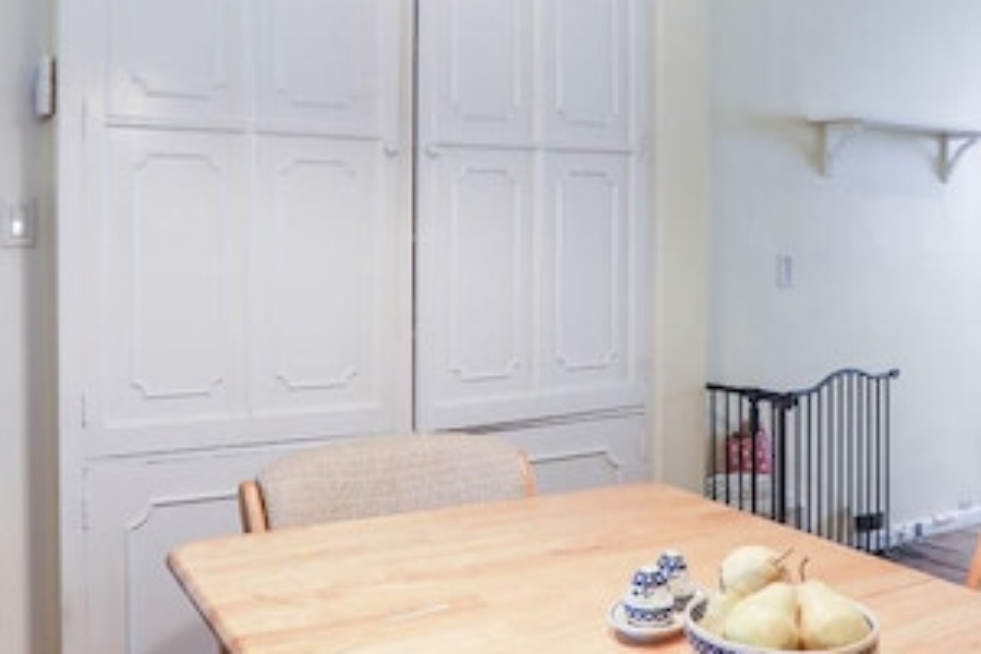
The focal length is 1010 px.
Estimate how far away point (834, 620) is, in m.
0.954
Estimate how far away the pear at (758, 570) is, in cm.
106.8
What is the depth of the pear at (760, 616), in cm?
95.9
